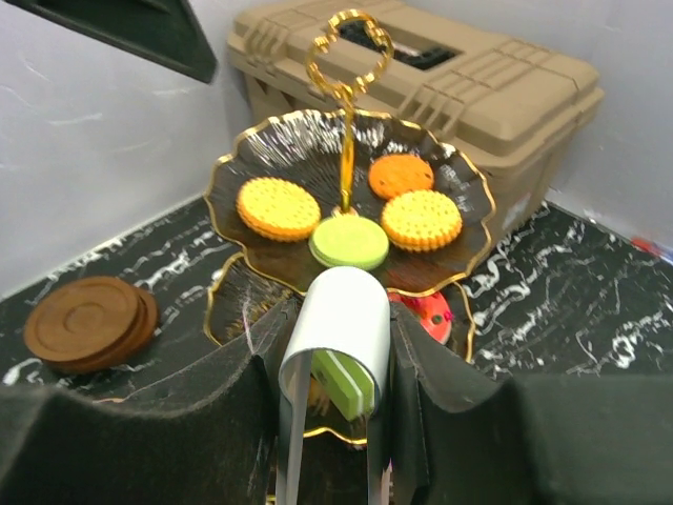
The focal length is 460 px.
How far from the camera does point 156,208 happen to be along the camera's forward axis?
2.309 ft

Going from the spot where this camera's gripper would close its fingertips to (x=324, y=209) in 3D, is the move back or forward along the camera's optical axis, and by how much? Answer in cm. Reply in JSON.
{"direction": "forward", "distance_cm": 14.1}

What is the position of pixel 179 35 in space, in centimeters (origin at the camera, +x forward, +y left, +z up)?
(22.0, 7.4, 10.3)

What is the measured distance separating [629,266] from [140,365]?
1.981ft

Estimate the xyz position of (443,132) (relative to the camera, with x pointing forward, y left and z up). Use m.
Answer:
(0.427, -0.101, 0.114)

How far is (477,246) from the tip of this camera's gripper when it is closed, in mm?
133

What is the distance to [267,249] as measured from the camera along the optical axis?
0.249 m

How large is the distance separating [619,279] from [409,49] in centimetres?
39.3

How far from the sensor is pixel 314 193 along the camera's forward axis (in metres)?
0.296

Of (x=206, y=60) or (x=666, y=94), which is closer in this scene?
(x=206, y=60)

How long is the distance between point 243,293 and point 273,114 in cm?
38.6

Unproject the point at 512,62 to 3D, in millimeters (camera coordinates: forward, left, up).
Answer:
(497, -196, 212)

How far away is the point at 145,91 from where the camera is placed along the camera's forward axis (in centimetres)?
60.9

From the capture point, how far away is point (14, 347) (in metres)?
0.510

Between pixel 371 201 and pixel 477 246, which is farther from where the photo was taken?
pixel 371 201

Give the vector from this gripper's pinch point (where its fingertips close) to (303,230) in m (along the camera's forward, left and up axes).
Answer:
(0.112, 0.019, 0.031)

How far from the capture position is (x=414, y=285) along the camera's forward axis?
0.235m

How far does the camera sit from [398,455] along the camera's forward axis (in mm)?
108

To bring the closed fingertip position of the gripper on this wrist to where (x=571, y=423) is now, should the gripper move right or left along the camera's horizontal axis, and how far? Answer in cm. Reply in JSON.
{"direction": "right", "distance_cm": 1.6}

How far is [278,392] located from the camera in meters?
0.118

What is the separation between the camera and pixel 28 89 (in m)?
0.518

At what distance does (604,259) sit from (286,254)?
0.505 metres

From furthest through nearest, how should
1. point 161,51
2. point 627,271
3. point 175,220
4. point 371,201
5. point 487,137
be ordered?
point 175,220, point 627,271, point 487,137, point 371,201, point 161,51

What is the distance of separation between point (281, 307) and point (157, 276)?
48.9cm

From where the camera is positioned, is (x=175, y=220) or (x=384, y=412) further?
(x=175, y=220)

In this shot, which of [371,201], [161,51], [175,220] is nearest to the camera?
[161,51]

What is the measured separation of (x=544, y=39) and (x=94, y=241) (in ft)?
2.181
